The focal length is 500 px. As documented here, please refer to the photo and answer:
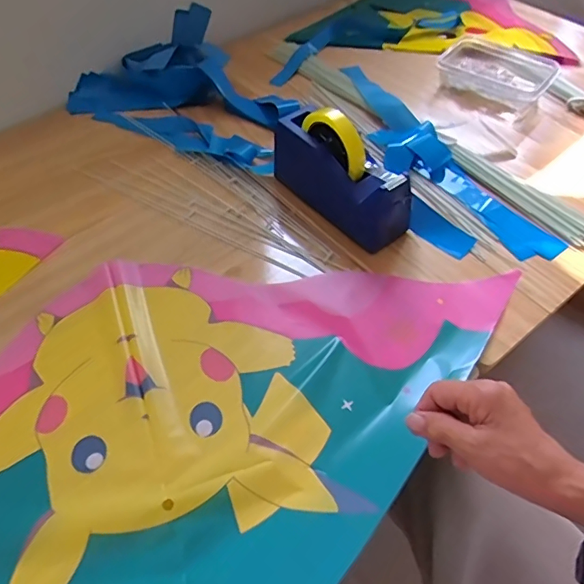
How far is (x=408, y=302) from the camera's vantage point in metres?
0.590

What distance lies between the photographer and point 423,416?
41.9cm

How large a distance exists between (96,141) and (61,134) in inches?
2.47

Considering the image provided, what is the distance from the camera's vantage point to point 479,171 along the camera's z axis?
2.347 feet

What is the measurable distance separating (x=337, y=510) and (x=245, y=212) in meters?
0.410

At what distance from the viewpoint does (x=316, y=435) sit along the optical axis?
502mm

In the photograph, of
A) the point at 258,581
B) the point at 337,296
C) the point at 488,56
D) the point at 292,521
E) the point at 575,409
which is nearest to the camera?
the point at 258,581

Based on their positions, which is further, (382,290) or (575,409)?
(575,409)

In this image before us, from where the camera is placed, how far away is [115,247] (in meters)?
0.654

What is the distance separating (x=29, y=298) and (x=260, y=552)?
40.3 centimetres

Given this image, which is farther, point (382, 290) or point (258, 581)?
point (382, 290)

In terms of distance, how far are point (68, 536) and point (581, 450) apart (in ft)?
3.448

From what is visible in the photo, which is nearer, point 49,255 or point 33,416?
point 33,416

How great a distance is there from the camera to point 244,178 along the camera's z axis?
28.93 inches

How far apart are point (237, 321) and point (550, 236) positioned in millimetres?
413

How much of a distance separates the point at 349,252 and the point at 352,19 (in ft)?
2.065

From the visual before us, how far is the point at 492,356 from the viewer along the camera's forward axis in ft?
1.799

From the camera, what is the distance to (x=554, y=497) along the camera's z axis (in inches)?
13.68

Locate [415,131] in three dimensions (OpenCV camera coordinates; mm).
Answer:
(184, -239, 748)

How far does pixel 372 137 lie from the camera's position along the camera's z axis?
2.571 feet

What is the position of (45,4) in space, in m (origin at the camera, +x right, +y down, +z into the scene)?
(-0.549, -0.641, 1.121)

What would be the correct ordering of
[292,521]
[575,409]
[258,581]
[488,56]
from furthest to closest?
[575,409] → [488,56] → [292,521] → [258,581]

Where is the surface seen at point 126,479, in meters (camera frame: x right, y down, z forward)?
(-0.156, 0.177, 0.476)
